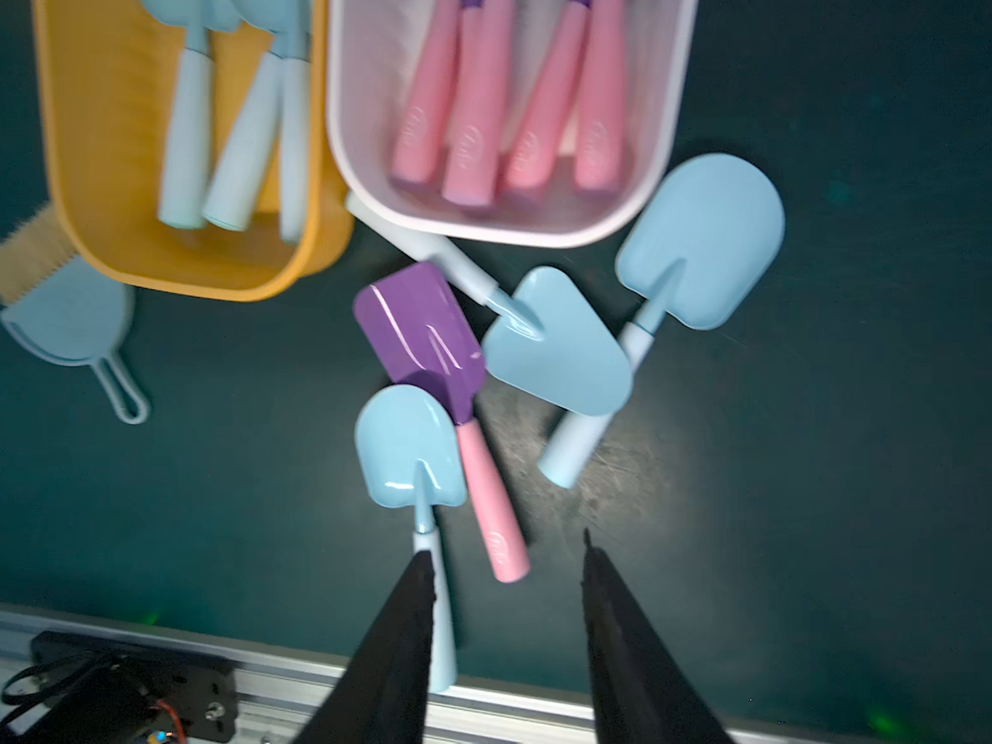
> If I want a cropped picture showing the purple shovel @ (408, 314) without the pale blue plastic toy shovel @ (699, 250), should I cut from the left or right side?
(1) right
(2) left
(1)
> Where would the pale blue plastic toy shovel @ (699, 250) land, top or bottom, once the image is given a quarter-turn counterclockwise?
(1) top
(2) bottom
(1)
